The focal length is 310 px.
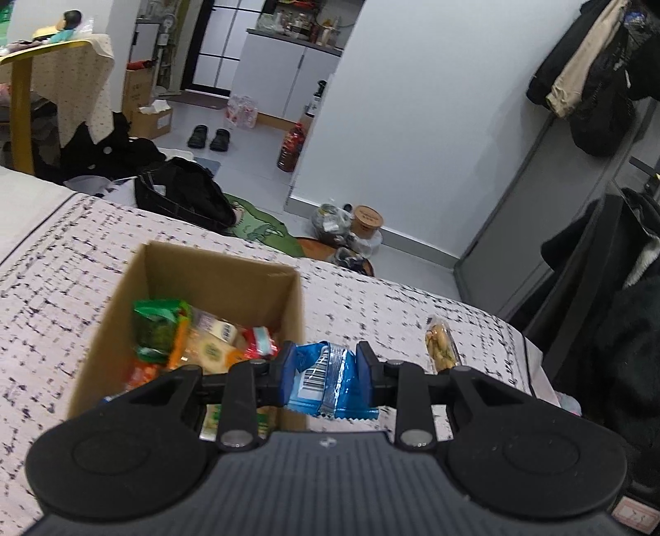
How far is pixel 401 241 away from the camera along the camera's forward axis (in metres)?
1.49

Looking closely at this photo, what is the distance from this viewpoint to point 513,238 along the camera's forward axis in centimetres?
115.6

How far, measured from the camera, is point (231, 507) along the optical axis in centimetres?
3.9

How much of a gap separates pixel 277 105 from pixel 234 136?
0.54 meters

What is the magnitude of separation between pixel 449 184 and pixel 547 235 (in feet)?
1.69

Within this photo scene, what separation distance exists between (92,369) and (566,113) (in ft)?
4.39

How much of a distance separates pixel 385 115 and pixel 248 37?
1.60 metres

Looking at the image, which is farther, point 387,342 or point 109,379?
point 387,342

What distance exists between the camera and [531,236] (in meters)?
1.04

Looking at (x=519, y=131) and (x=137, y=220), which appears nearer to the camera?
(x=137, y=220)

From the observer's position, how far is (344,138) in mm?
1209

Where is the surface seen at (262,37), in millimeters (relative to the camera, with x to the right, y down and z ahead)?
(-495, -1818, 1785)

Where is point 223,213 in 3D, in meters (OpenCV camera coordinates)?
(-0.388, -0.232, 1.091)

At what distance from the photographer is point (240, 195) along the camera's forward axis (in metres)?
1.40

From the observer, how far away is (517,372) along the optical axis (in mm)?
393

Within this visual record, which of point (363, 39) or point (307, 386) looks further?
point (363, 39)

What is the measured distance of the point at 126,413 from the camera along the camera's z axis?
0.06 metres

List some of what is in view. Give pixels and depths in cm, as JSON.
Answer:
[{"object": "blue packet", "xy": [330, 382], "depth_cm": 13.5}]
